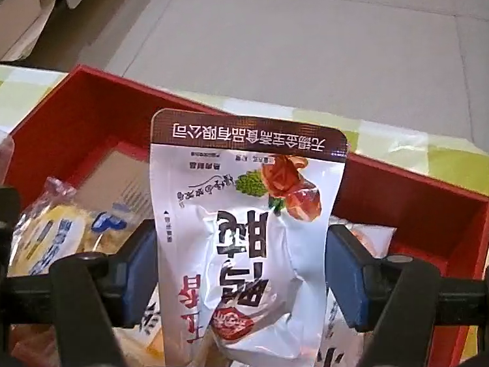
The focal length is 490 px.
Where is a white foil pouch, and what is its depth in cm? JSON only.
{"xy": [246, 235], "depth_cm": 14.1}
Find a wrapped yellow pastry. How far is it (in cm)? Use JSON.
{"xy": [59, 235], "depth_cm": 27.4}
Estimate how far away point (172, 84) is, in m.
0.81
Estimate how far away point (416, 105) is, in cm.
75.4
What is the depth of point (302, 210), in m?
0.14
